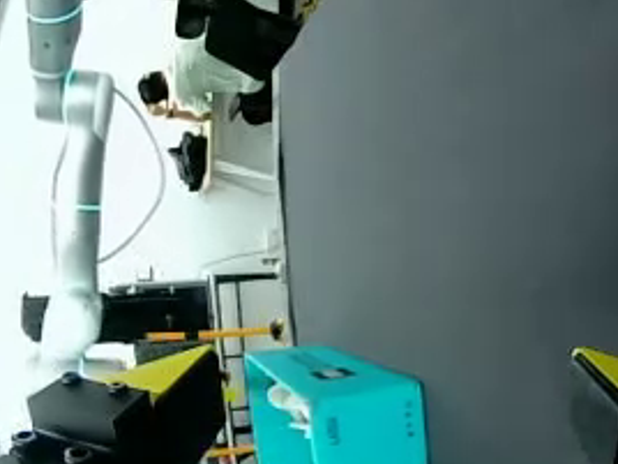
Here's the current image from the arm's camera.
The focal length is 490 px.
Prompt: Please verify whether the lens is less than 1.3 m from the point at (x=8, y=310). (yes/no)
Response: no

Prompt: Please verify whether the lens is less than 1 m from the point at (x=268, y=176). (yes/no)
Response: no

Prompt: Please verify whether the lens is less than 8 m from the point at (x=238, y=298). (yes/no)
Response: yes

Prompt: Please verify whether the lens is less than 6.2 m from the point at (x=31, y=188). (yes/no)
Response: yes

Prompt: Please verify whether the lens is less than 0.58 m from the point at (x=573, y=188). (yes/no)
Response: yes

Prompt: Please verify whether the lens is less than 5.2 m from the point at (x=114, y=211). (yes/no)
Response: yes

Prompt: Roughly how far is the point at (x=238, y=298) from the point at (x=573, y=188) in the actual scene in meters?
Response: 3.19 m

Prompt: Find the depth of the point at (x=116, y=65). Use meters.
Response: 3.29 m

